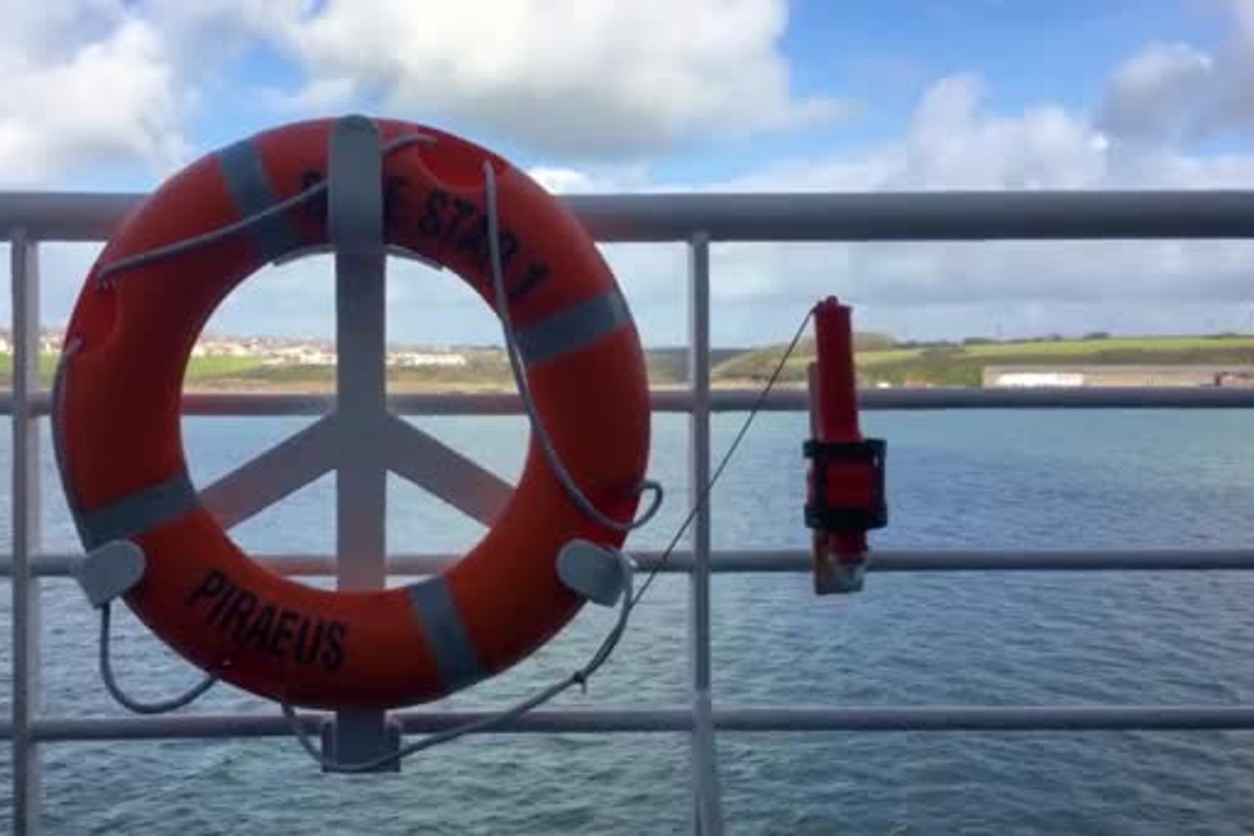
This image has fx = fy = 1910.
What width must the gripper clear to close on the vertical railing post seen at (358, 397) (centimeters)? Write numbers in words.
six centimetres
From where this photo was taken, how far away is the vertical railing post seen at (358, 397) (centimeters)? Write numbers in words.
two hundred forty-four centimetres
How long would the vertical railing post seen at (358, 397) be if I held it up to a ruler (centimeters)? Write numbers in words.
eighty-two centimetres
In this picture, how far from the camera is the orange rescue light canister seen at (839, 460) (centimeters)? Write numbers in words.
two hundred thirty-six centimetres
